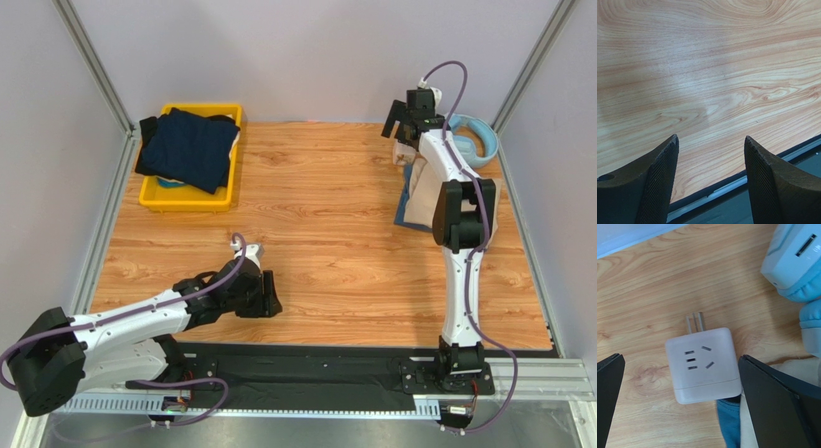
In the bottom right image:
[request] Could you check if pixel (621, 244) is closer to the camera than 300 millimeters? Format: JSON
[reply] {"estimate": true}
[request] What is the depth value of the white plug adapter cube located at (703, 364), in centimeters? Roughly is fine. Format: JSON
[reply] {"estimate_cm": 17}
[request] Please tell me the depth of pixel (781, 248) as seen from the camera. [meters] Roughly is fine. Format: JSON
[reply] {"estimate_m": 0.15}
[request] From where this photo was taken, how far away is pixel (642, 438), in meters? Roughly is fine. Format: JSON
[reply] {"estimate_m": 0.22}
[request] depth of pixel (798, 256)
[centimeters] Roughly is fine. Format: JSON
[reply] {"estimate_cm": 14}
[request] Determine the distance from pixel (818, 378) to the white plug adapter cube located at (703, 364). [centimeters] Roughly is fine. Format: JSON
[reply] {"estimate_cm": 12}
